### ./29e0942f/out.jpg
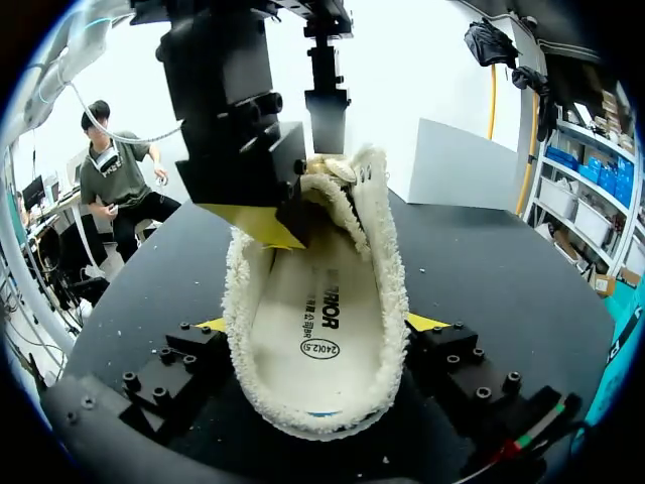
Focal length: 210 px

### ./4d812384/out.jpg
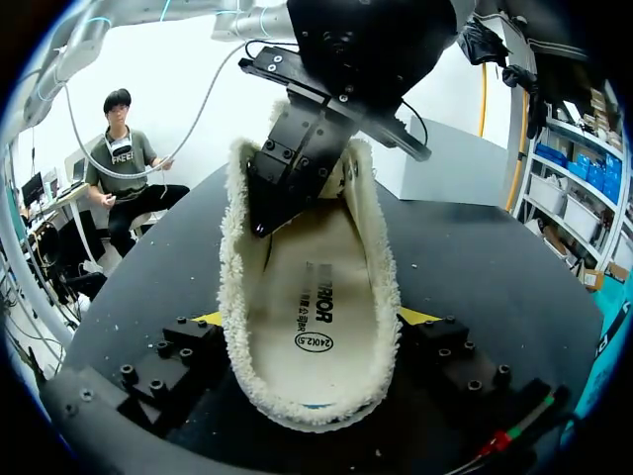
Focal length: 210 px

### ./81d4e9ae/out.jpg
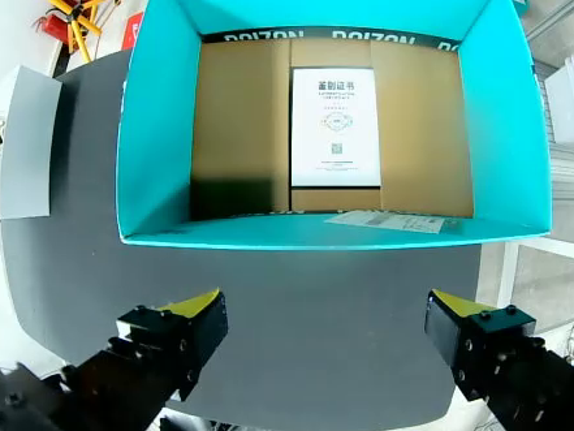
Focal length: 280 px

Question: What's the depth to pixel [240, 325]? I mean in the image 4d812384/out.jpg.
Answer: approximately 75 millimetres

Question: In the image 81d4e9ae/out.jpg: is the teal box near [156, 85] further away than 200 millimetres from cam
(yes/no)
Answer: yes

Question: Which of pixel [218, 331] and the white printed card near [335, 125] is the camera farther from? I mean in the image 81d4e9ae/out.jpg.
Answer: the white printed card near [335, 125]

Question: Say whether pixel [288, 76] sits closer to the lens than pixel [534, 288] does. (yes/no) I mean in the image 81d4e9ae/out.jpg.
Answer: yes

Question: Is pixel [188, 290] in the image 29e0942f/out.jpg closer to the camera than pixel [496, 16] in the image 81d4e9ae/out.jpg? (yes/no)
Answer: yes

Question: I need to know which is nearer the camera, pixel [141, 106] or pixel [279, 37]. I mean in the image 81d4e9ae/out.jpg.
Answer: pixel [141, 106]

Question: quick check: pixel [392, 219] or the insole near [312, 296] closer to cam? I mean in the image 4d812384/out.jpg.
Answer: the insole near [312, 296]

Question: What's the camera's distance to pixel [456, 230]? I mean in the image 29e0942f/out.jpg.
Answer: approximately 250 millimetres

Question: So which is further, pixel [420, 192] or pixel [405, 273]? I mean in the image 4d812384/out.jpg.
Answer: pixel [420, 192]

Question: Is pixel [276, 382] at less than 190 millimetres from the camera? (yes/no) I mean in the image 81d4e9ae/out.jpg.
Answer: no

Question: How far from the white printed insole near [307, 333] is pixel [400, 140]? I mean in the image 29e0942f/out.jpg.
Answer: approximately 341 millimetres

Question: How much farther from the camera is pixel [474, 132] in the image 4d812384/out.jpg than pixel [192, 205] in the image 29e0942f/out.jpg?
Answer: 929 millimetres

